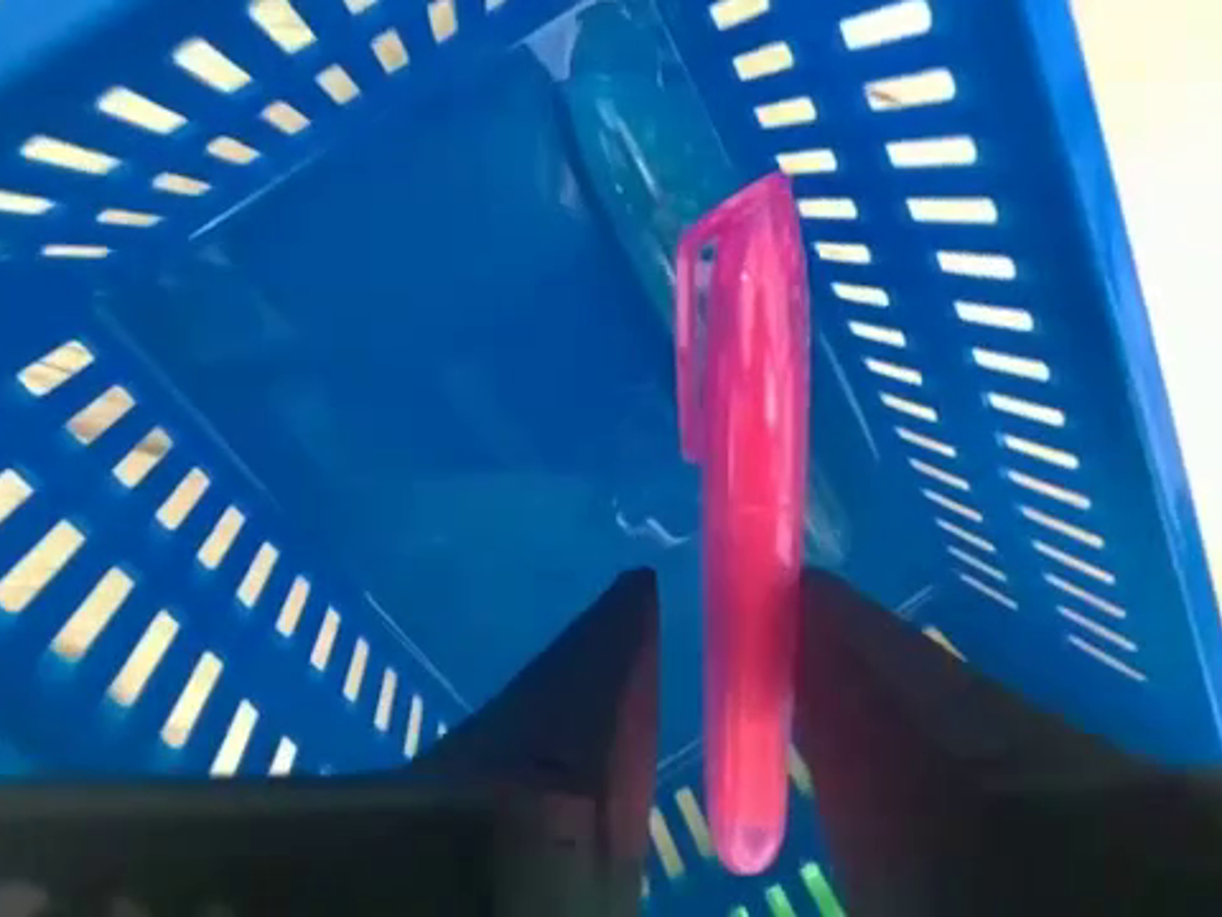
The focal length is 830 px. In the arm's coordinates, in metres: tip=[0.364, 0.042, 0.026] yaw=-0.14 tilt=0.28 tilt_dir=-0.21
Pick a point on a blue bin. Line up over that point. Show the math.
Blue bin: at (352, 383)
Where the gripper would land: (728, 603)
Gap right in the picture ≈ -0.047 m
Gap up in the picture ≈ 0.023 m
Picture right, in the arm's axes = (cos(yaw), sin(yaw)) = (cos(-0.14), sin(-0.14)) = (0.990, -0.140)
Picture up, in the arm's axes = (-sin(yaw), cos(yaw)) = (0.140, 0.990)
Move = gap right × picture right + gap up × picture up = -0.047 × (0.990, -0.140) + 0.023 × (0.140, 0.990) = (-0.043, 0.029) m
New position = tip + move = (0.364, 0.042) + (-0.043, 0.029) = (0.321, 0.071) m
Distance to move = √((-0.043)² + 0.029²) = 0.052 m
Lined up already (within 0.02 m)? 0.052 ≥ 0.02, so no
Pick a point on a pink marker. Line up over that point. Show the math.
Pink marker: at (749, 510)
Where the gripper would land: (728, 603)
Gap right in the picture ≈ -0.001 m
Gap up in the picture ≈ 0.017 m
Picture right, in the arm's axes = (cos(yaw), sin(yaw)) = (cos(-0.14), sin(-0.14)) = (0.990, -0.140)
Picture up, in the arm's axes = (-sin(yaw), cos(yaw)) = (0.140, 0.990)
Move = gap right × picture right + gap up × picture up = -0.001 × (0.990, -0.140) + 0.017 × (0.140, 0.990) = (0.001, 0.017) m
New position = tip + move = (0.364, 0.042) + (0.001, 0.017) = (0.365, 0.059) m
Distance to move = √(0.001² + 0.017²) = 0.017 m
Lined up already (within 0.02 m)? 0.017 < 0.02, so yes
